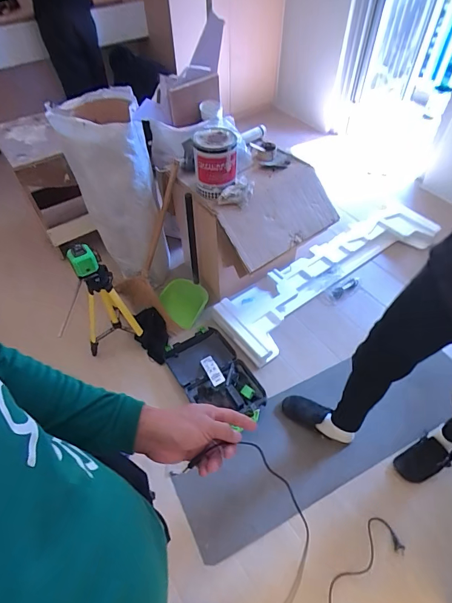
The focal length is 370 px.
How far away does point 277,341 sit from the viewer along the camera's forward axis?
1699mm

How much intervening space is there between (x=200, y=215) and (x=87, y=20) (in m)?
1.56

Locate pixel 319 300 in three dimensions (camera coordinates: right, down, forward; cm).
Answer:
(47.4, -0.5, 185.3)

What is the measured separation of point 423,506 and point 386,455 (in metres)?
0.19

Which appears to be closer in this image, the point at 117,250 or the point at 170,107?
the point at 170,107

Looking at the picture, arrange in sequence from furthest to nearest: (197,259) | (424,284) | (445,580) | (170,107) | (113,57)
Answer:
(113,57) > (197,259) > (170,107) > (445,580) > (424,284)

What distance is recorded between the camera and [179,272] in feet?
6.72

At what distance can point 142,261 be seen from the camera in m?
1.77

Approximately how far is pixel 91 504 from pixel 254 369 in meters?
1.33

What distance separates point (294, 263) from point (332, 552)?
120.3cm

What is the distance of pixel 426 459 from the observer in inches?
52.40

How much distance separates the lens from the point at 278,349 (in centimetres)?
164.3

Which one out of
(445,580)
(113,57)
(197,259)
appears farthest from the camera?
(113,57)

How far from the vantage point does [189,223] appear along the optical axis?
62.39 inches

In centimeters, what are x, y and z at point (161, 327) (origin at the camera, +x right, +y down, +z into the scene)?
(-30.4, 12.4, 172.1)

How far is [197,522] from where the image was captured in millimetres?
1267

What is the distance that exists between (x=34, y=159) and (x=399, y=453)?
1.93m

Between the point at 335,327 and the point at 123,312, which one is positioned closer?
the point at 123,312

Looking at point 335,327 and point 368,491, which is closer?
point 368,491

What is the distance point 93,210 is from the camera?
160.2 cm

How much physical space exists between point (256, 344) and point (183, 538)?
2.481 feet

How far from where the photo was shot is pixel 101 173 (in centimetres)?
141.2

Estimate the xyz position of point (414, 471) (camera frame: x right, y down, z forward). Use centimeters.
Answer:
(68.6, 61.6, 133.0)
